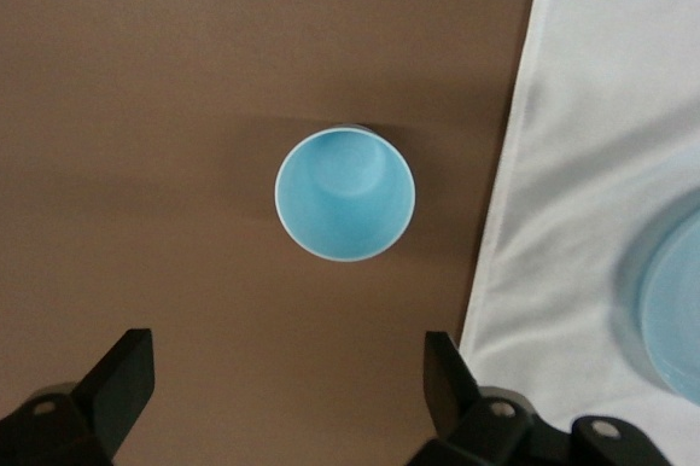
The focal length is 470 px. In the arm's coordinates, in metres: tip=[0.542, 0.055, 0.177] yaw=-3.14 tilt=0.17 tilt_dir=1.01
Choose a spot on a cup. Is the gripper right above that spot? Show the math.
Cup: at (344, 191)
Where the gripper would land: (317, 241)
Gap right in the image ≈ 0.013 m
Gap up in the image ≈ 0.014 m
Image right, in the arm's axes = (cos(yaw), sin(yaw)) = (cos(-3.14), sin(-3.14)) = (-1.000, -0.002)
Image up, in the arm's axes = (-sin(yaw), cos(yaw)) = (0.002, -1.000)
Move = gap right * image right + gap up * image up = 0.013 * (-1.000, -0.002) + 0.014 * (0.002, -1.000) = (-0.013, -0.014) m
New position = tip + move = (0.542, 0.055) + (-0.013, -0.014) = (0.529, 0.041) m
Distance to move = sqrt((-0.013)^2 + (-0.014)^2) = 0.019 m
Lined up (within 0.02 m)? 0.019 < 0.02, so yes
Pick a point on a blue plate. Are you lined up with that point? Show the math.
Blue plate: at (669, 303)
Where the gripper would land: (317, 241)
Gap right in the image ≈ 0.250 m
Gap up in the image ≈ -0.070 m
Image right, in the arm's axes = (cos(yaw), sin(yaw)) = (cos(-3.14), sin(-3.14)) = (-1.000, -0.002)
Image up, in the arm's axes = (-sin(yaw), cos(yaw)) = (0.002, -1.000)
Move = gap right * image right + gap up * image up = 0.250 * (-1.000, -0.002) + (-0.070) * (0.002, -1.000) = (-0.250, 0.070) m
New position = tip + move = (0.542, 0.055) + (-0.250, 0.070) = (0.292, 0.125) m
Distance to move = sqrt((-0.250)^2 + 0.070^2) = 0.260 m
Lined up (within 0.02 m)? 0.260 >= 0.02, so no
